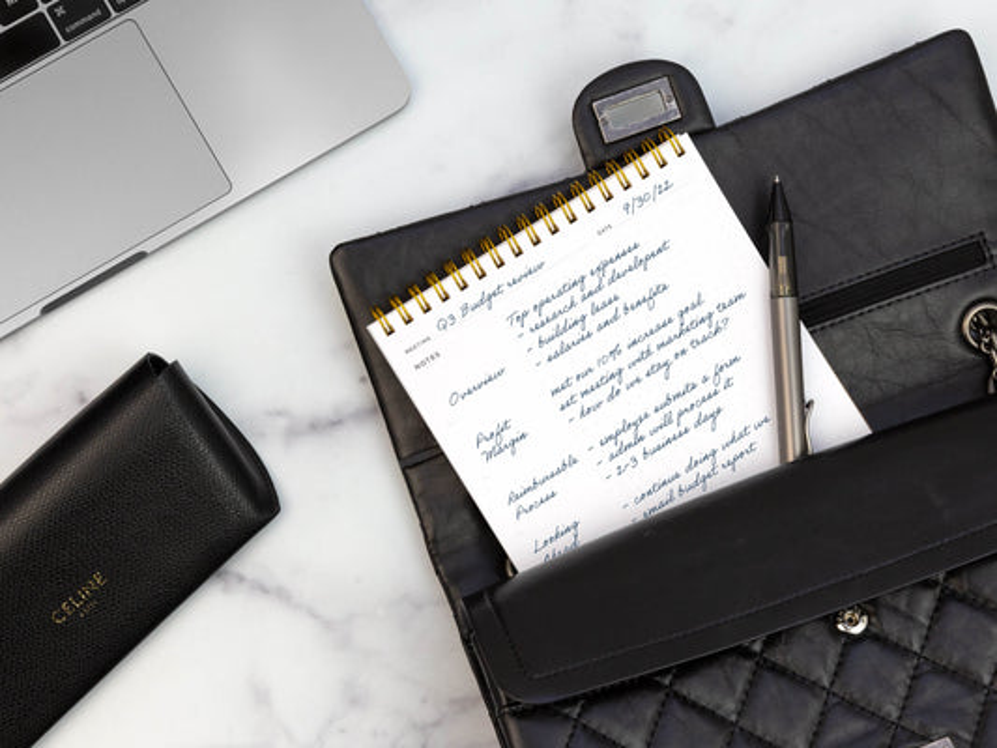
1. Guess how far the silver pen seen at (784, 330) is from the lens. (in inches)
25.1 in
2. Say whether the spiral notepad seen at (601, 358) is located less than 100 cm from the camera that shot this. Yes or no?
yes
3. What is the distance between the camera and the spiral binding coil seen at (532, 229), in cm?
65.8 cm
